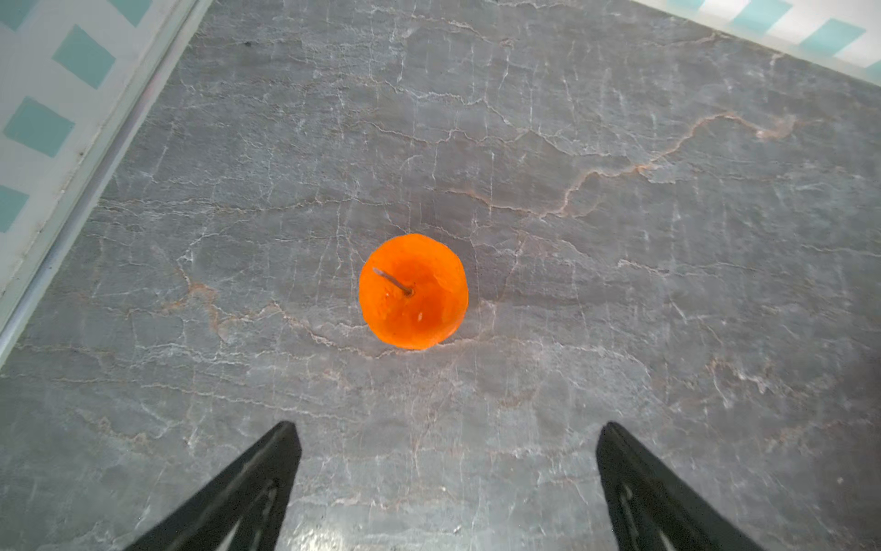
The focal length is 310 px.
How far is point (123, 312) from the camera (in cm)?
18.8
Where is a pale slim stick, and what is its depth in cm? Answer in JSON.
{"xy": [408, 291], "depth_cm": 15.2}
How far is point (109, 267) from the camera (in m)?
0.192
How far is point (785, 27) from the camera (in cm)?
25.8
